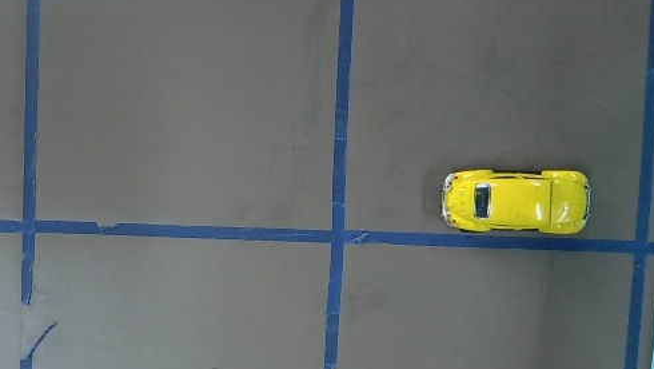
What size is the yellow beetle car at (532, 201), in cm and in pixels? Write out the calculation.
Physical size ≈ 10.6 cm
Edge pixels: (442, 201), (589, 201)
Size in the image = 589 - 442 = 147 px
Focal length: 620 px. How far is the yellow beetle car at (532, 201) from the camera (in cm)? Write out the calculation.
Depth = focal length × physical size / size in the image = 620 × 10.6 / 147 = 44.7 cm
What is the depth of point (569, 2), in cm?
47.2
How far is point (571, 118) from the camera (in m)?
0.479
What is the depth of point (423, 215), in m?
0.487
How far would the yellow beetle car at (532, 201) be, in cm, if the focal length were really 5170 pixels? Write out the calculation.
Depth = focal length × physical size / size in the image = 5170 × 10.6 / 147 = 372.8 cm
